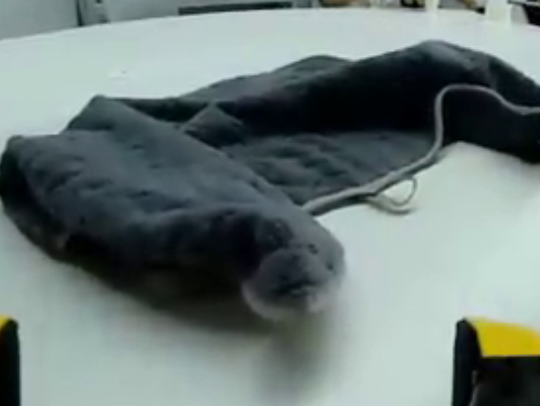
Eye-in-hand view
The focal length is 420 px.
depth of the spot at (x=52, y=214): 21 cm
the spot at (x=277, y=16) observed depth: 112 cm
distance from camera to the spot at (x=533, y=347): 9 cm
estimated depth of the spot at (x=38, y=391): 15 cm
